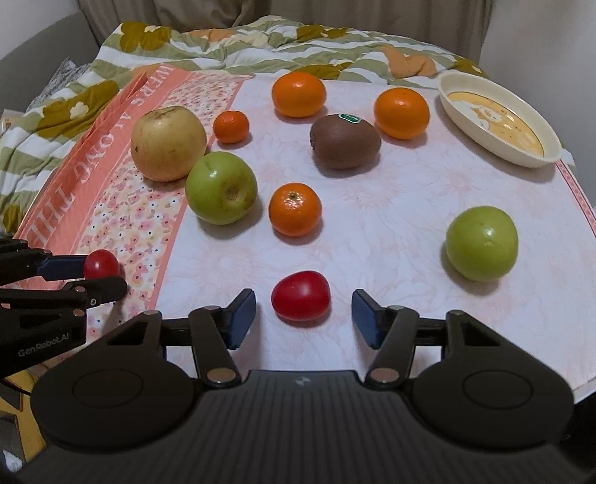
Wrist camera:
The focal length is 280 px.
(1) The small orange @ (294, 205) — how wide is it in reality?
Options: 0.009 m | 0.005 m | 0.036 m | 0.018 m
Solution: 0.036 m
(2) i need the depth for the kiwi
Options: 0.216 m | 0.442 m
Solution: 0.216 m
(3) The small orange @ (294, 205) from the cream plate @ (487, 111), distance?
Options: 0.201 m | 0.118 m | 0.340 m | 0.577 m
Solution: 0.340 m
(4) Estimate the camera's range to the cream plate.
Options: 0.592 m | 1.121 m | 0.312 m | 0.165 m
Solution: 0.312 m
